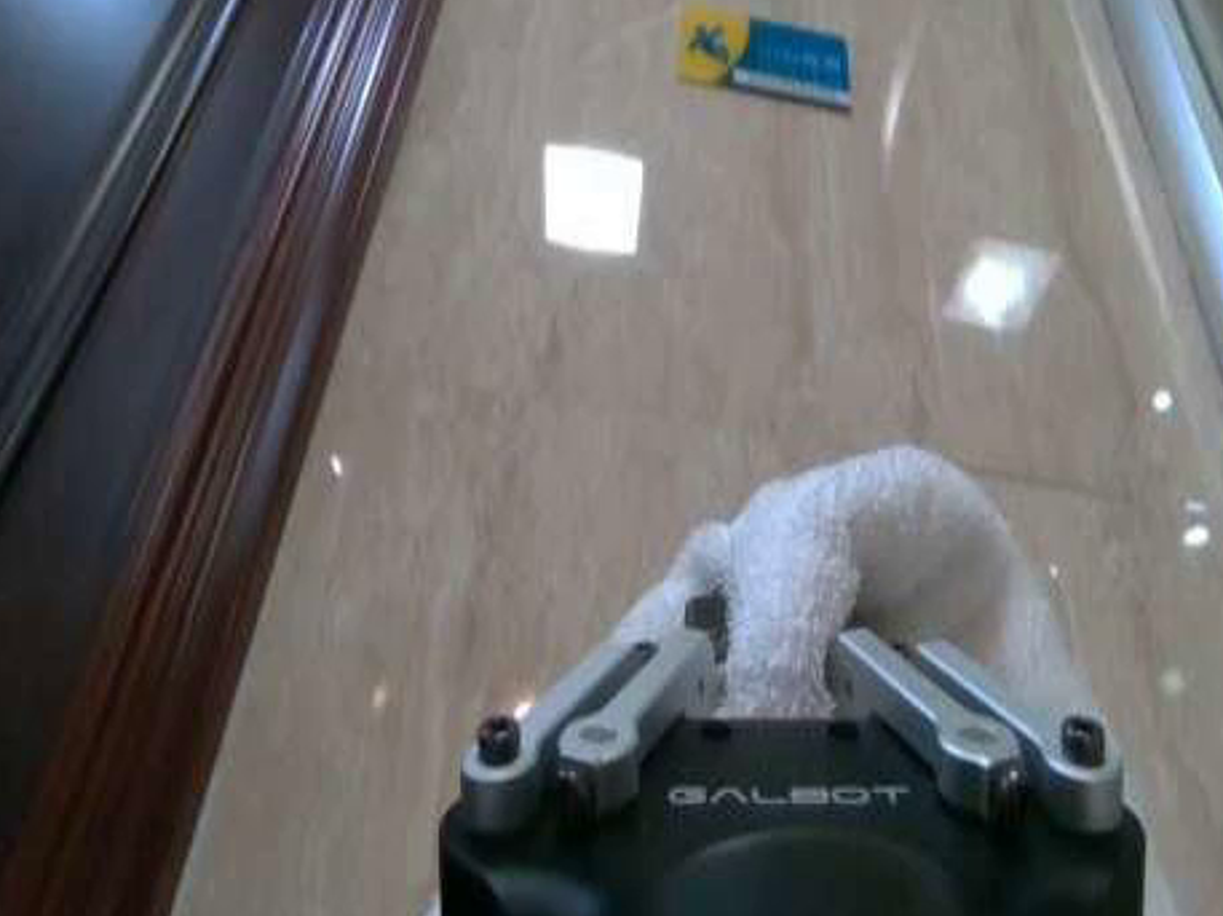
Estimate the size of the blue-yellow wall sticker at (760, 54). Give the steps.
True span ~ 12.1 cm
Opposite edges: (680, 40), (849, 71)
Span in the image = sqrt((849 - 680)**2 + (71 - 40)**2) = 172 px
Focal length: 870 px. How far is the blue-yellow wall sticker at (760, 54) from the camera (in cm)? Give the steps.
Distance = focal length * true span / span in the image = 870 * 12.1 / 172 = 61.2 cm
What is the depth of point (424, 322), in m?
0.469
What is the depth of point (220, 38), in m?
0.663
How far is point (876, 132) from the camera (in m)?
0.605
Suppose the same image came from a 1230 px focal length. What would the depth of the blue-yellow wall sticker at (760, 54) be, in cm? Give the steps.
Distance = focal length * true span / span in the image = 1230 * 12.1 / 172 = 86.5 cm
